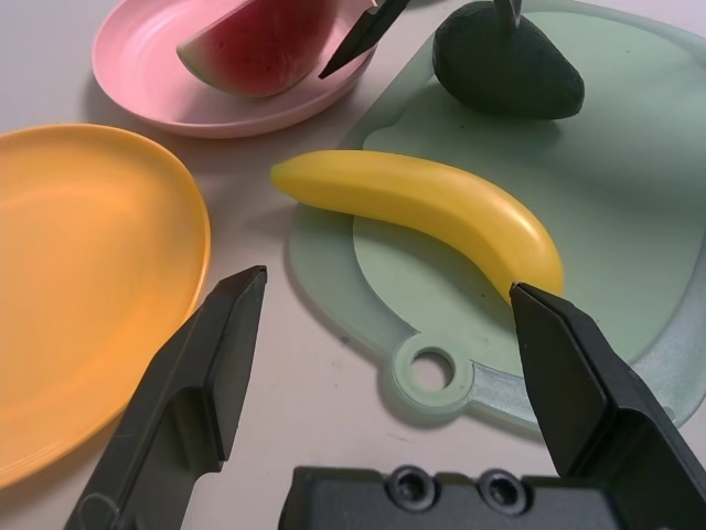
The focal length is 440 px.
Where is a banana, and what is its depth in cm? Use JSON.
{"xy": [437, 199], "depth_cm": 20.3}
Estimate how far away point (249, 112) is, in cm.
28.3
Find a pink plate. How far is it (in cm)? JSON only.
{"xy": [138, 69], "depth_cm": 30.7}
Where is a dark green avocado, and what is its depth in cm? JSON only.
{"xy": [501, 72], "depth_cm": 24.7}
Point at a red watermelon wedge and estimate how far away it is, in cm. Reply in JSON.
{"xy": [266, 44], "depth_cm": 25.9}
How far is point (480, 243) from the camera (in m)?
0.198
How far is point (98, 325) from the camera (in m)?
0.211
